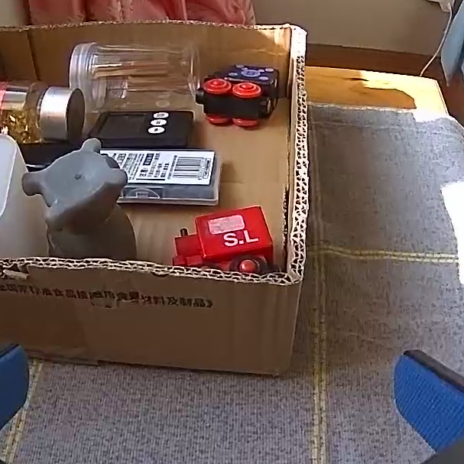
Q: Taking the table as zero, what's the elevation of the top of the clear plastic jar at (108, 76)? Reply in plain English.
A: It reaches 0.061 m.
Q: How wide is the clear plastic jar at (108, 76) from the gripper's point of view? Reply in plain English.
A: I'd put it at 0.048 m.
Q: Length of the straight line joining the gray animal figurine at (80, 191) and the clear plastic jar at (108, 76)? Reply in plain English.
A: That's roughly 0.170 m.
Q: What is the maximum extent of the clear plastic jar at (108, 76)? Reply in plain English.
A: It measures roughly 0.091 m.
